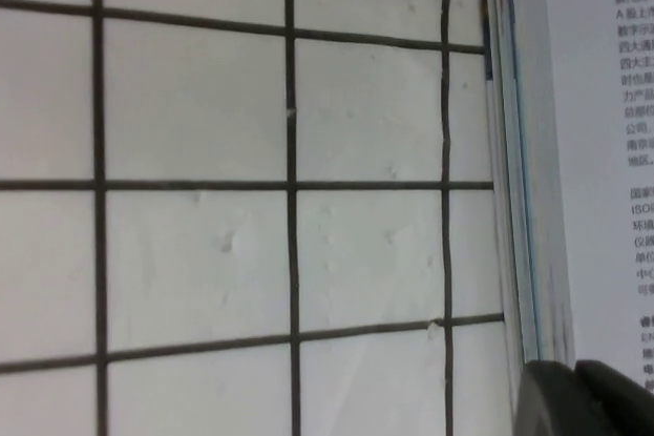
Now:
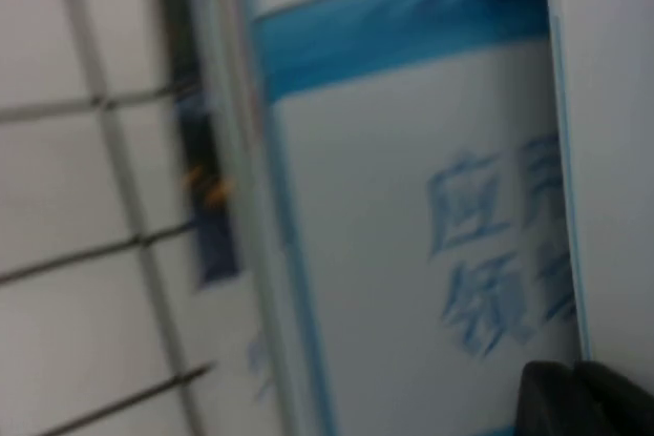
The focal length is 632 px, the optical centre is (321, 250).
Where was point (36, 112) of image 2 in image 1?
out of view
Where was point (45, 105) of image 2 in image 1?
out of view
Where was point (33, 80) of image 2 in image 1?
out of view
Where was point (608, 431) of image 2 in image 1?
on the gripper
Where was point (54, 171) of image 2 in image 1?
out of view
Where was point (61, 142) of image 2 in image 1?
out of view
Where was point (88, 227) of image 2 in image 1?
out of view
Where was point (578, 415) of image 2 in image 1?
on the gripper
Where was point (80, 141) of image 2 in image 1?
out of view
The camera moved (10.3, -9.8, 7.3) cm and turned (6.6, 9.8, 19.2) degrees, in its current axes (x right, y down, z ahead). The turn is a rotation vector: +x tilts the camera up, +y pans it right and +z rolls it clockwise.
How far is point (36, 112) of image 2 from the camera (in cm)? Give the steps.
In image 1: out of view, so can't triangulate
Depth by eye: about 19.2 cm
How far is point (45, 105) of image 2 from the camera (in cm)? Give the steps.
In image 1: out of view, so can't triangulate
Depth by eye: about 19.4 cm
